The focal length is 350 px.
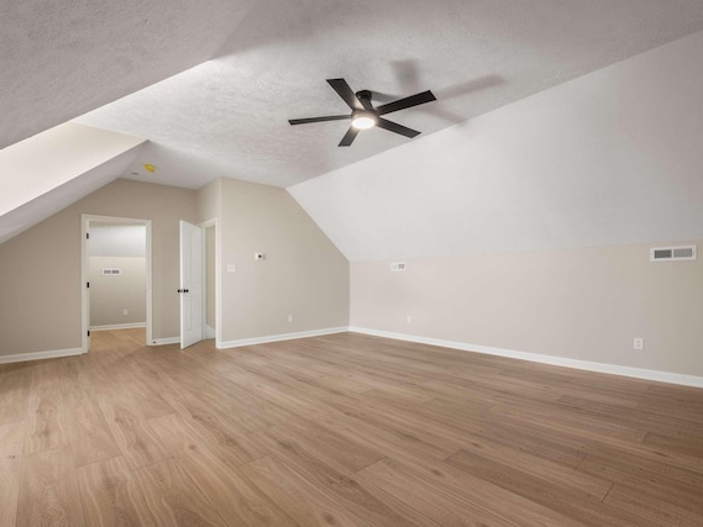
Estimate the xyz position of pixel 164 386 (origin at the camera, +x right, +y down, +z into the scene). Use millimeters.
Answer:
(-1989, 1319, 3752)

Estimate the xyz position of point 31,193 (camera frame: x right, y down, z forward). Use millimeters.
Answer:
(-2900, -638, 3195)

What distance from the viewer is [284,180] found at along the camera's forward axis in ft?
20.0

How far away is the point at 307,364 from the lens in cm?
466

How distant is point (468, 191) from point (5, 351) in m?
6.74

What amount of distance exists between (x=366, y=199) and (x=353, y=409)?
11.7 feet

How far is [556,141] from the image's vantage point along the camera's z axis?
3.52 m

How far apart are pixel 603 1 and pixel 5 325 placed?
7371 millimetres

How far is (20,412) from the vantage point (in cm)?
307

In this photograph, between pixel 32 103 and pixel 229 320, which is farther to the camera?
pixel 229 320

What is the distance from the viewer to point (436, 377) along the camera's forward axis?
159 inches

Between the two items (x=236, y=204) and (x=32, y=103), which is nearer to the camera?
(x=32, y=103)

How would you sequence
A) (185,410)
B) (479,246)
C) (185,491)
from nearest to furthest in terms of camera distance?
(185,491)
(185,410)
(479,246)

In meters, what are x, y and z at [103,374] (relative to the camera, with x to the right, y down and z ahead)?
(-3.02, 1.35, 4.28)

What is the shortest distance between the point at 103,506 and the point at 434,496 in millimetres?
1683

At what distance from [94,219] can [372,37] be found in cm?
539

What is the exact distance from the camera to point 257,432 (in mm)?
2625

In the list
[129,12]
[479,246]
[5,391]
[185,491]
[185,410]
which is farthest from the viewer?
[479,246]

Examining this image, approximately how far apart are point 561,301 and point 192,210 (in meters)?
6.34

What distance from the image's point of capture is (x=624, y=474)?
2020 mm

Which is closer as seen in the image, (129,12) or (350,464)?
(129,12)

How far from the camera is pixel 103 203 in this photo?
5.70m

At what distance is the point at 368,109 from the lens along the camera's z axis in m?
3.04
